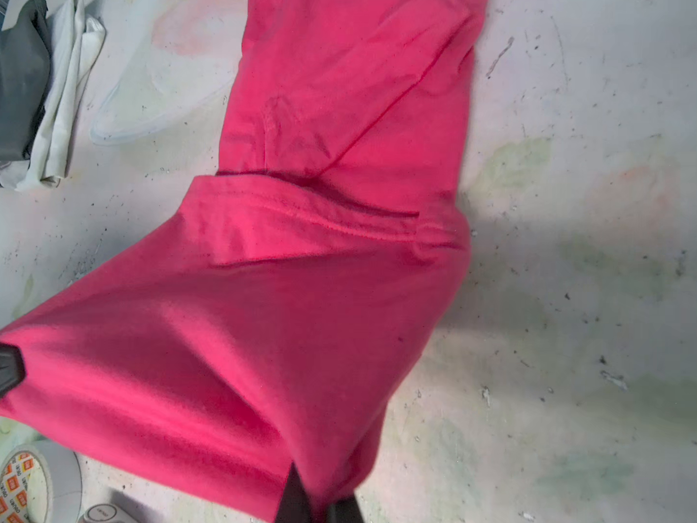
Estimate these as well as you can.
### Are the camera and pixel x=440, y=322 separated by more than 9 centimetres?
yes

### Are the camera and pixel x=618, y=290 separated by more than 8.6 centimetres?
yes

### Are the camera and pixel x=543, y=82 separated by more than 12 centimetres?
yes

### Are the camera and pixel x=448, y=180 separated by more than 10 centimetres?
yes

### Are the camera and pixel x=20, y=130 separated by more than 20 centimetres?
yes

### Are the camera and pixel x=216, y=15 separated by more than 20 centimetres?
yes

